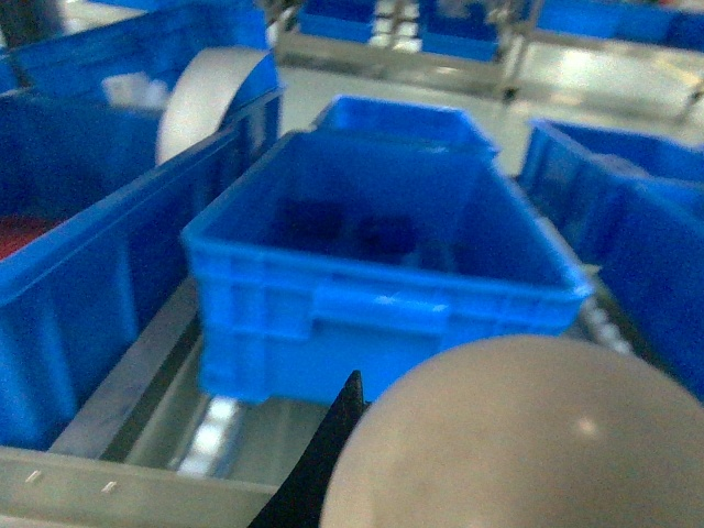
The beige tray at x=528, y=441 sits 7 cm from the camera.
Of the two, the spot at pixel x=486, y=395 and the spot at pixel x=217, y=120, the one nearest the camera is the spot at pixel x=486, y=395.
The distance between the lens and the spot at pixel x=21, y=198 is 70 cm.
The estimated depth of the spot at pixel x=360, y=481 from the camera is 7 cm.
The camera sees the spot at pixel x=56, y=492 at a depth of 33 cm.
Seen from the camera, the spot at pixel x=549, y=503 lies at a depth of 6 cm.
